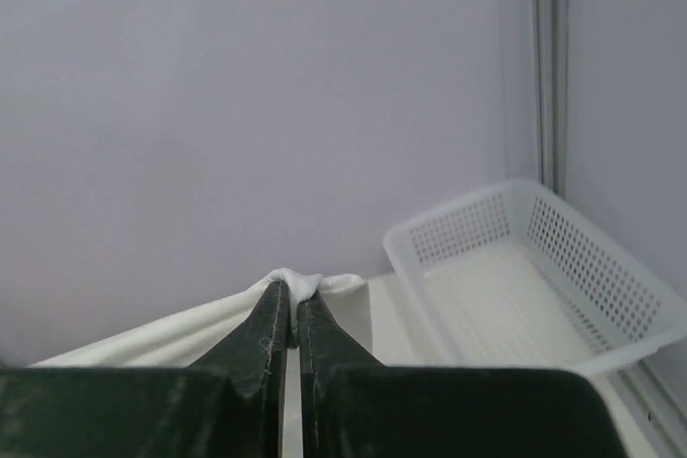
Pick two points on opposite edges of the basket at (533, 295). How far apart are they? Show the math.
Actual span ≈ 27.1 cm
Edge pixels: (430, 336), (615, 244)
Span in pixels = √((615 − 430)² + (336 − 244)²) = 207 px
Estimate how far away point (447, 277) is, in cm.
76.0
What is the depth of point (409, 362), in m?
0.671
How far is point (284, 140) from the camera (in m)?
0.680
